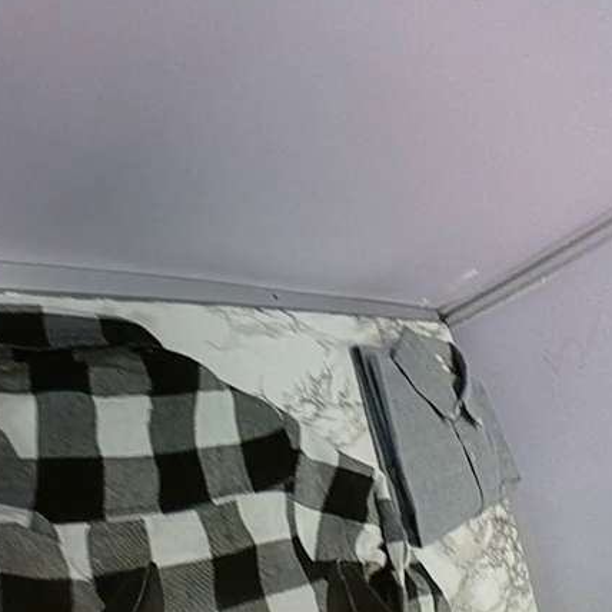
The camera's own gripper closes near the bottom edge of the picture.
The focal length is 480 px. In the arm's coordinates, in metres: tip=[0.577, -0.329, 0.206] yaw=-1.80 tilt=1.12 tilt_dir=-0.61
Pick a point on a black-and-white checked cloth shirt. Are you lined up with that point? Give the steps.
Black-and-white checked cloth shirt: pixel (80, 456)
Going straight down, the gripper lands at: (45, 588)
Gap right in the picture ~ 0.016 m
Gap up in the picture ~ 0.078 m
Picture right, in the arm's axes = (cos(yaw), sin(yaw)) = (cos(-1.80), sin(-1.80)) = (-0.227, -0.974)
Picture up, in the arm's axes = (-sin(yaw), cos(yaw)) = (0.974, -0.227)
Move = gap right * picture right + gap up * picture up = 0.016 * (-0.227, -0.974) + 0.078 * (0.974, -0.227) = (0.072, -0.033) m
Goal = tip + move = (0.577, -0.329) + (0.072, -0.033) = (0.649, -0.362) m
Length of the move = sqrt(0.072**2 + (-0.033)**2) = 0.079 m
Lined up (within 0.02 m)? 0.079 >= 0.02, so no
